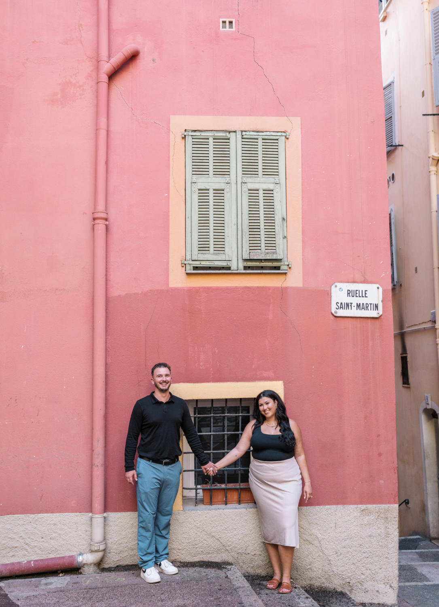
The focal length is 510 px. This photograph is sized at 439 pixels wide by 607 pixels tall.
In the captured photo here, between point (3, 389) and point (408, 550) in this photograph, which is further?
point (408, 550)

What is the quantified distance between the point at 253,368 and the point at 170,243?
59.9 inches

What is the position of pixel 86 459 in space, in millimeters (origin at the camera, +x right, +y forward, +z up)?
(-1275, 4859, -1490)

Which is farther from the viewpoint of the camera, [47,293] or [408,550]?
[408,550]

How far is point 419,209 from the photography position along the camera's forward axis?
9336mm

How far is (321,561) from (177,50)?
5.40m

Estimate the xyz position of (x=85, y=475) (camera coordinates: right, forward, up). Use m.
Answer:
(-1.28, 4.84, -1.64)

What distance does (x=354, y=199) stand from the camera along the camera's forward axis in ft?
17.6

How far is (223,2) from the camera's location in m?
5.43

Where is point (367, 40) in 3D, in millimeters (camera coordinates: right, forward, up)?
(1601, 5500, 2854)

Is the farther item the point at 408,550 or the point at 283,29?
the point at 408,550

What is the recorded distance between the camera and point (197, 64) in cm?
535

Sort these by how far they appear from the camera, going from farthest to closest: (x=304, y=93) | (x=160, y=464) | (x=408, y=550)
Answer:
(x=408, y=550), (x=304, y=93), (x=160, y=464)

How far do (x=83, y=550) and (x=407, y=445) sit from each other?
7.27 meters

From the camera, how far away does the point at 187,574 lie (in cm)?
461

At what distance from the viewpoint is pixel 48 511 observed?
481cm

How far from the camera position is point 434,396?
870 centimetres

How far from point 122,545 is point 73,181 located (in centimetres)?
359

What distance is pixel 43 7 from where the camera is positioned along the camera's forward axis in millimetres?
5270

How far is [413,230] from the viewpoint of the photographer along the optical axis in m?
9.61

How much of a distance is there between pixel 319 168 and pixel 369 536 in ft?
12.4

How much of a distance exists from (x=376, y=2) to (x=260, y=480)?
203 inches

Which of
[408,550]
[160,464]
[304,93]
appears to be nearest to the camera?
[160,464]
